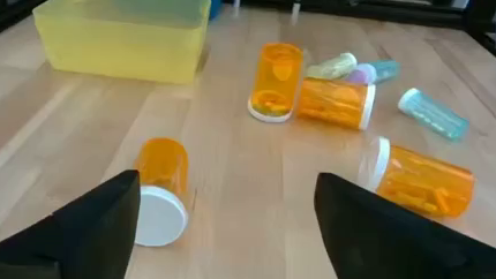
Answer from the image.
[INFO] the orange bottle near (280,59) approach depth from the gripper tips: 27 centimeters.
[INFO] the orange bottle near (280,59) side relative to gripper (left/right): Right.
